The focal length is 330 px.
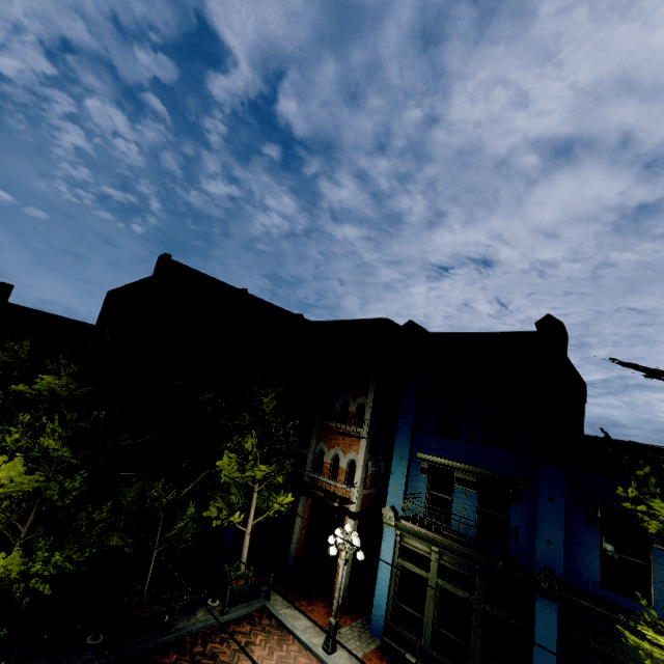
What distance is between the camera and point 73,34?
255 ft

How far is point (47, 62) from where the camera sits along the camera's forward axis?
254 feet

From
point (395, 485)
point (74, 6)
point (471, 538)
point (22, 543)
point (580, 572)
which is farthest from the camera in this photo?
point (74, 6)

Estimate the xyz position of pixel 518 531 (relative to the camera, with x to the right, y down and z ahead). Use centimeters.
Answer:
(568, 609, 1012)

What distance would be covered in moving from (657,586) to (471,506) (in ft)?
14.6

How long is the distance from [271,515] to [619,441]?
12.0m

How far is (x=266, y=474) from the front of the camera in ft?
39.8

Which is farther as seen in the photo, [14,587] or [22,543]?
[22,543]

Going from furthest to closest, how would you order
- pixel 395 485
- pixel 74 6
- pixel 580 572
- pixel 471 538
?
pixel 74 6
pixel 395 485
pixel 471 538
pixel 580 572

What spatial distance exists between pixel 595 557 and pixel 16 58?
12144 centimetres

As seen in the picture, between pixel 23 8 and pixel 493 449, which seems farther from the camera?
pixel 23 8

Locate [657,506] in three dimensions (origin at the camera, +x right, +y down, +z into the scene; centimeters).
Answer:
(519, 279, 529)

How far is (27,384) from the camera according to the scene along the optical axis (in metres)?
8.16

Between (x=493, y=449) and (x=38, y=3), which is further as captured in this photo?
(x=38, y=3)

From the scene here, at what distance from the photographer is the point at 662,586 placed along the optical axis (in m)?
7.99

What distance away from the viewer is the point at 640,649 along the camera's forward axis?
6199 millimetres

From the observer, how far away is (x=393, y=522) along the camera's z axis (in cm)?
1221

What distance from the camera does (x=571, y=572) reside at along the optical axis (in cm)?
910

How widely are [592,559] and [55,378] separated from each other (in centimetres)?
1429

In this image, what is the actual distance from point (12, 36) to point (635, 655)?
123241 mm

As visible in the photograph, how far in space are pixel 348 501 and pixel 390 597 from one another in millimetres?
3389

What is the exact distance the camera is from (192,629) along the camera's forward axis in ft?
33.9

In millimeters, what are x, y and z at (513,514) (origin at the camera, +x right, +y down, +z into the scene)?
(5636, 5669, 10336)
